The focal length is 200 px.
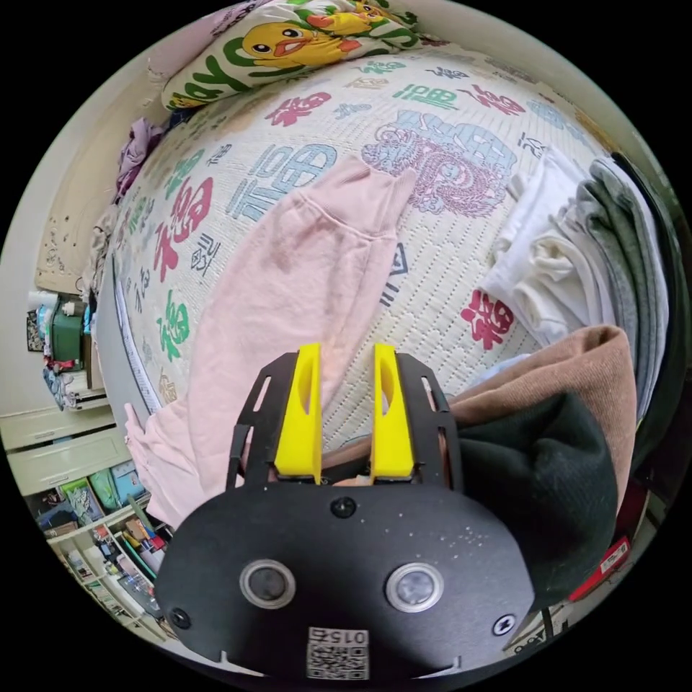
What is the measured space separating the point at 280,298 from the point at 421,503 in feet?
0.77

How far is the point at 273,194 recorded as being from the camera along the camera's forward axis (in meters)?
0.23

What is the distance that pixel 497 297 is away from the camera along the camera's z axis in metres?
0.17

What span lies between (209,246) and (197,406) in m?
0.28

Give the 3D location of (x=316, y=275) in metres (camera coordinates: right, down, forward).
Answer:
(-0.035, -0.086, 0.220)

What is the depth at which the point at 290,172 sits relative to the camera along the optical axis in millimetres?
220

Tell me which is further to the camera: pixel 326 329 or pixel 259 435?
pixel 326 329

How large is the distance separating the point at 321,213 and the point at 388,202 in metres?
0.08

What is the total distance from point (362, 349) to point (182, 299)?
343 millimetres

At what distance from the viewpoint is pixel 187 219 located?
11.42 inches

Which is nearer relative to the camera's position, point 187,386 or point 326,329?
point 326,329

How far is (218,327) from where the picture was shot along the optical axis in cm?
26.5

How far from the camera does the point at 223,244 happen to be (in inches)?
10.13

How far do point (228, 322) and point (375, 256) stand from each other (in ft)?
0.71

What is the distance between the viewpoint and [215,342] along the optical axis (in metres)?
0.27

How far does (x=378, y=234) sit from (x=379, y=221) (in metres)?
0.02

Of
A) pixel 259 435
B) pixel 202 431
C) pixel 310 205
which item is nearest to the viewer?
pixel 259 435

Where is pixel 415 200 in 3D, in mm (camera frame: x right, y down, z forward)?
(76, -169, 183)

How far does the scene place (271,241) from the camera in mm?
228

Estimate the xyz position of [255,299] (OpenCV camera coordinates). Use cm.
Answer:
(-11.9, -6.6, 24.1)

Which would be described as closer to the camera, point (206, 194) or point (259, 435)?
point (259, 435)

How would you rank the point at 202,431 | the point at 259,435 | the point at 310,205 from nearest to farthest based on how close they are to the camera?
the point at 259,435 < the point at 310,205 < the point at 202,431

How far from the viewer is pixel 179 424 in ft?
1.09
